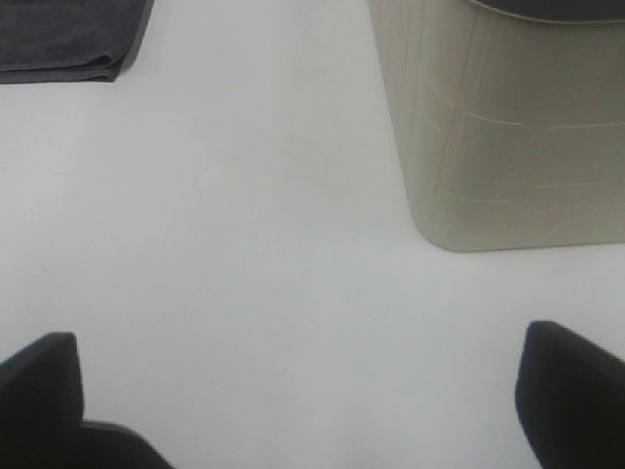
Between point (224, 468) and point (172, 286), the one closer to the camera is point (224, 468).
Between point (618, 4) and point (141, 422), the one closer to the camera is point (618, 4).
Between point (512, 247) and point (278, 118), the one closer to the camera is point (512, 247).
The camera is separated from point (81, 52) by 0.48 m.
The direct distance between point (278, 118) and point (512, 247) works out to 0.20 m.
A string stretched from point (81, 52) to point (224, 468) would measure 0.36 m.
